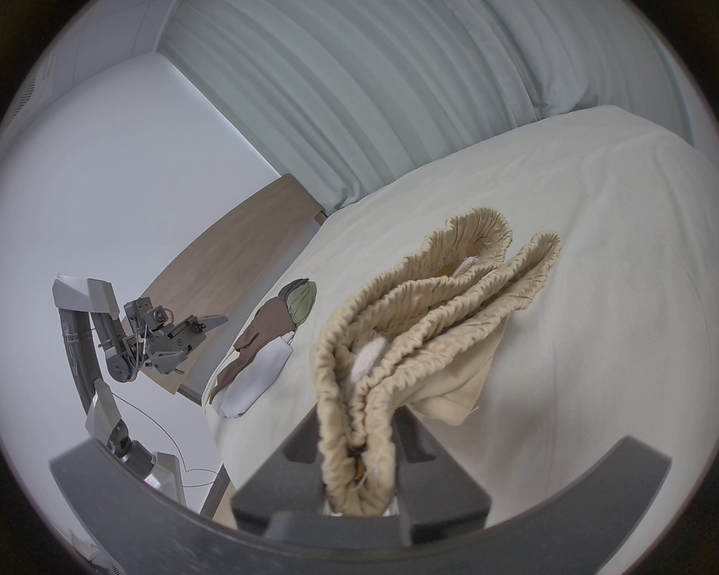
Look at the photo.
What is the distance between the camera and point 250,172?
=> 113.9 centimetres
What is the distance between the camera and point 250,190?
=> 113.1 centimetres
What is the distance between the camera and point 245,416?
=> 37.9 centimetres
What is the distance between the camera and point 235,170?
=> 105.8 centimetres
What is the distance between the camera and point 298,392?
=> 34.4 centimetres
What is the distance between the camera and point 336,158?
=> 113.2 centimetres
